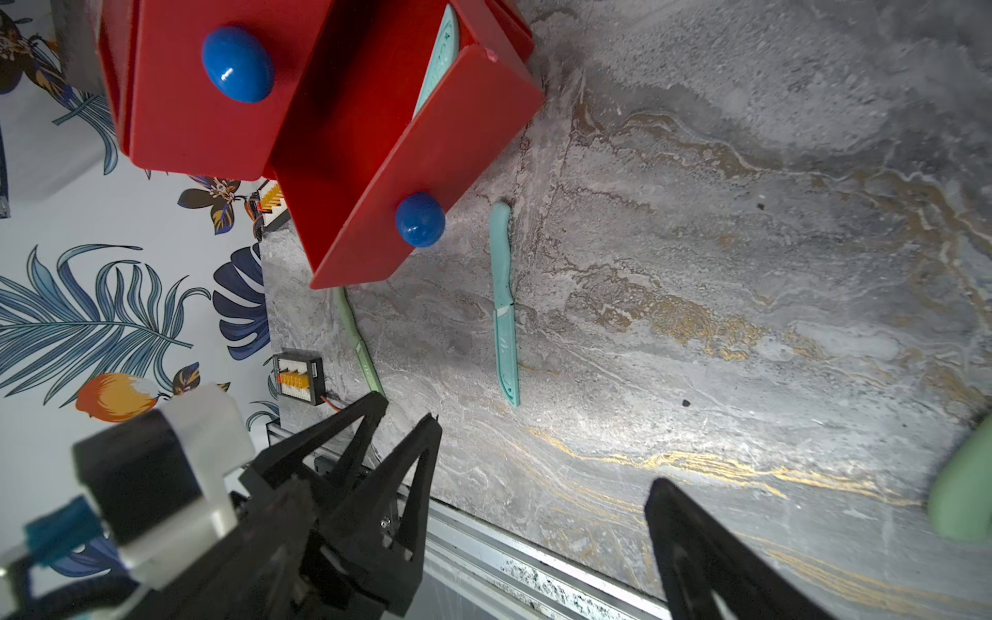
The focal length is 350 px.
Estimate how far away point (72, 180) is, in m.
0.510
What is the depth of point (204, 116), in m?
0.200
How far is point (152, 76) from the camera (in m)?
0.173
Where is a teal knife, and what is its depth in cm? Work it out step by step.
Pixel: (504, 319)
Edges: (499, 202), (507, 398)
Size in the image = sqrt((507 - 499)**2 + (398 - 202)**2) = 196 px
Real size ~ 16.3 cm
Distance from the camera = focal length * real size / size in the image = 350 * 16.3 / 196 = 29.1 cm
